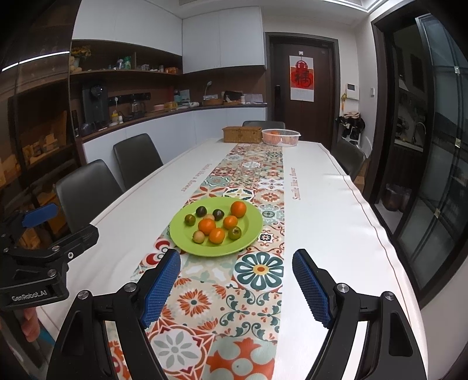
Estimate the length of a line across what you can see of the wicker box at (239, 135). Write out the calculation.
Physical size ≈ 25.8 cm
Endpoints: (223, 135), (261, 135)
Size in the image = 261 - 223 = 38 px
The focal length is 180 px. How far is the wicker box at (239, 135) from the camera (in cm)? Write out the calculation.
Distance = focal length · physical size / size in the image = 180 · 25.8 / 38 = 122.2 cm
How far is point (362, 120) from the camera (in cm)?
164.8
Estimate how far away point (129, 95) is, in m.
1.391
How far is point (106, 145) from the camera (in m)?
0.919
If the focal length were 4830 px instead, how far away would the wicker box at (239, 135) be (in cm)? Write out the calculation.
Distance = focal length · physical size / size in the image = 4830 · 25.8 / 38 = 3279.3 cm
